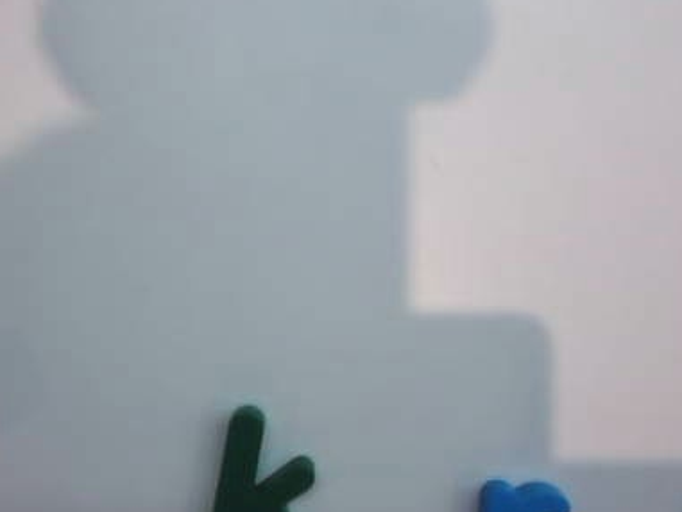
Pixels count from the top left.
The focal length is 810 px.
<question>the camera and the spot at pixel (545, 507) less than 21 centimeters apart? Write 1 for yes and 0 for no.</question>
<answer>1</answer>
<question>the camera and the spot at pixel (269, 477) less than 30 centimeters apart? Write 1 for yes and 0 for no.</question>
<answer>1</answer>
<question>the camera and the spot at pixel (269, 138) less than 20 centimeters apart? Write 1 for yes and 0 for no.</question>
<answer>1</answer>
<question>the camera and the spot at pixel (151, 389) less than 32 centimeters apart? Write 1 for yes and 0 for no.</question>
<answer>1</answer>
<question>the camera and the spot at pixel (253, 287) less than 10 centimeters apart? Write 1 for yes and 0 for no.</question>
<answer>0</answer>
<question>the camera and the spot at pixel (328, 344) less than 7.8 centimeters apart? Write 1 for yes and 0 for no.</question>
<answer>0</answer>
